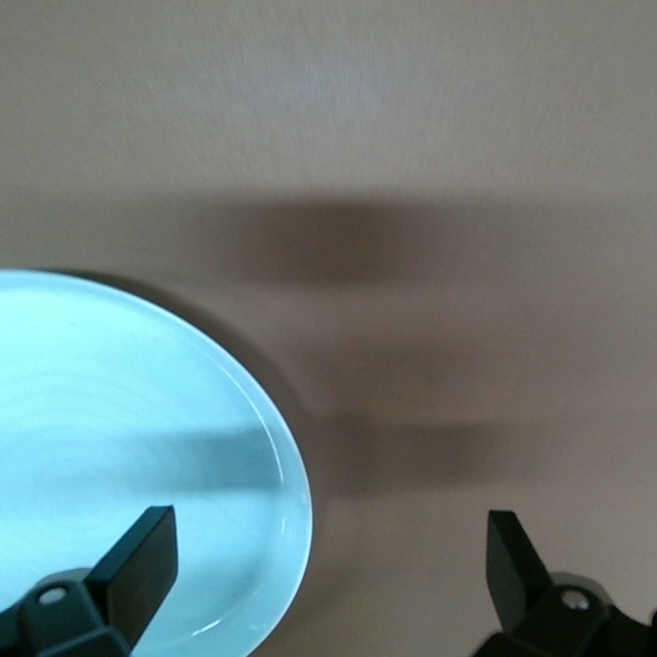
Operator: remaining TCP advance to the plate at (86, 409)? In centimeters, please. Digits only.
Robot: 4.3
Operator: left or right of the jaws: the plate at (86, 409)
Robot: left
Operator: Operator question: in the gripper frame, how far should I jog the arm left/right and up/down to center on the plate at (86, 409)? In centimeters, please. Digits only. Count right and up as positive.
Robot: -9.8, 2.4
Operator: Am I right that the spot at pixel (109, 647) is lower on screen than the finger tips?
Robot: yes
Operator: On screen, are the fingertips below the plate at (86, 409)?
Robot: yes
